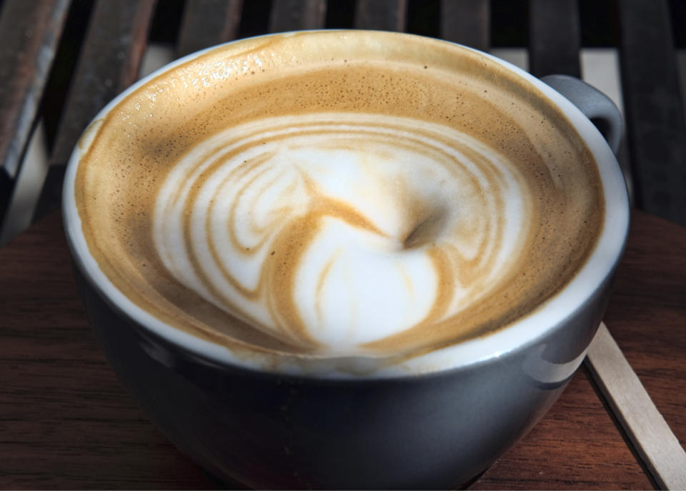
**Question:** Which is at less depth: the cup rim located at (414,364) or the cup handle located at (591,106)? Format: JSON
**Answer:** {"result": "cup rim"}

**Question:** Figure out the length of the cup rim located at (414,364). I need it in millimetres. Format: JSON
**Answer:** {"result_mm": 90}

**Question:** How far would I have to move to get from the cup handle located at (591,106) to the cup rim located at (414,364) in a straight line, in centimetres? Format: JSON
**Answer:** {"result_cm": 9.1}

